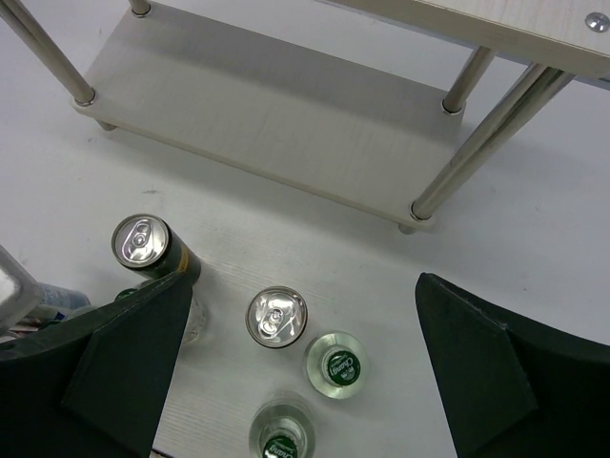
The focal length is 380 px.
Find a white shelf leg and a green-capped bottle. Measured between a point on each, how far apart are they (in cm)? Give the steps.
White shelf leg: at (69, 78), depth ~ 44.6 cm
Green-capped bottle: at (335, 357), depth ~ 31.0 cm
Difference across the image ~ 42.0 cm
Depth difference = 44.6 - 31.0 = 13.6 cm
Distance = sqrt(difference across the image**2 + depth difference**2) = sqrt(42.0**2 + 13.6**2) = 44.1 cm
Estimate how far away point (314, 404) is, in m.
0.448
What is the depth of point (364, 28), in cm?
61.7
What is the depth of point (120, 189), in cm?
52.5
